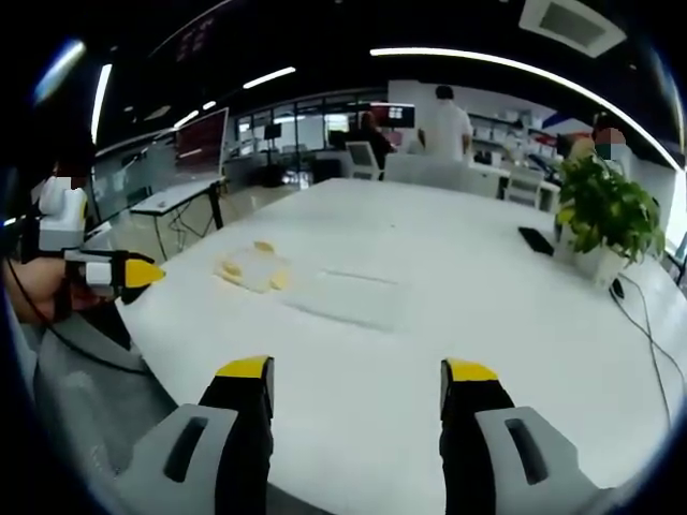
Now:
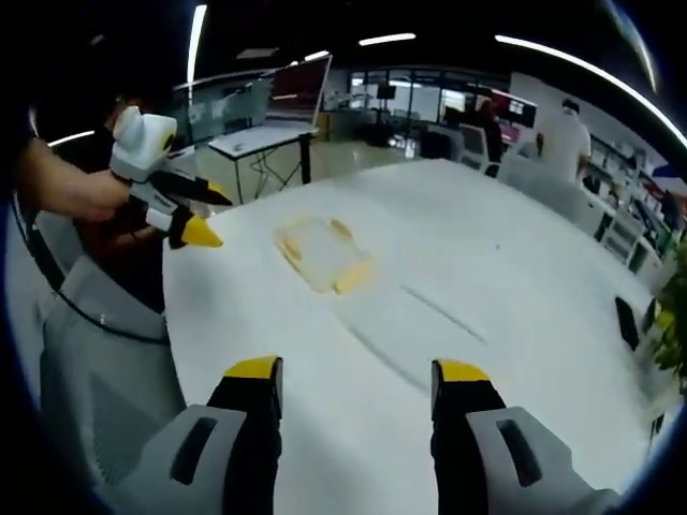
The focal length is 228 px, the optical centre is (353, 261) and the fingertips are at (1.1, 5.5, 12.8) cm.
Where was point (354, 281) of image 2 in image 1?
[288, 278]
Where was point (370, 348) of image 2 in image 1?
[318, 314]
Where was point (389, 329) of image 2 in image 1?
[328, 300]
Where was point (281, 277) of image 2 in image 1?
[227, 293]
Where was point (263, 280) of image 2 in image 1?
[214, 299]
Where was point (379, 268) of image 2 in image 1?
[304, 265]
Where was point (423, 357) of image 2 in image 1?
[364, 310]
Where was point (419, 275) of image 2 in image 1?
[337, 261]
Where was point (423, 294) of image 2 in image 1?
[346, 272]
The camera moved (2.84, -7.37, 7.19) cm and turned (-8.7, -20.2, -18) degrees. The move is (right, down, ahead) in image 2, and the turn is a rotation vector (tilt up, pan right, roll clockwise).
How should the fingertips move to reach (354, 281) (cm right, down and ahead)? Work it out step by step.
Same point in image 1: (288, 278)
Lens distortion: small
With the camera's turn undone = (288, 278) rotated by (8.7, 20.2, 18) degrees = (372, 236)
Shift in y = 236 - 281 = -45 px
Pixels from centre = 236 - 261 = -25 px
Depth = (focal length · move down - pixels from centre · move ahead) / shift = (228 · (-7.37) - (-25) · 7.19) / (-45) = (-1680.36 - (-179.75)) / (-45) = -1500.61 / (-45) = 33.3 cm
Right of the camera = (x - centre x) · depth / focal length = (354 - 353) · 33.3 / 228 = 0.1 cm
Down from the camera = (y - centre y) · depth / focal length = (281 - 261) · 33.3 / 228 = 2.9 cm
From the fingertips = (right, down, depth) - fingertips = (0.1, 2.9, 33.3) - (1.1, 5.5, 12.8) = (-1.0, -2.6, 20.5) cm
If I closed now, would that point be between the fingertips? no
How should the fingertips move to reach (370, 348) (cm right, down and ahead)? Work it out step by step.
Same point in image 1: (318, 314)
Lens distortion: small
With the camera's turn undone = (318, 314) rotated by (8.7, 20.2, 18) degrees = (389, 278)
Shift in y = 278 - 348 = -70 px
Pixels from centre = 278 - 261 = 17 px
Depth = (focal length · move down - pixels from centre · move ahead) / shift = (228 · (-7.37) - 17 · 7.19) / (-70) = (-1680.36 - 122.23) / (-70) = -1802.59 / (-70) = 25.8 cm
Right of the camera ≈ 2.1 cm
Down from the camera ≈ 10.3 cm
From the fingertips = (right, down, depth) - fingertips = (2.1, 10.3, 25.8) - (1.1, 5.5, 12.8) = (1.0, 4.8, 13.0) cm
If I closed now, would that point be between the fingertips? no
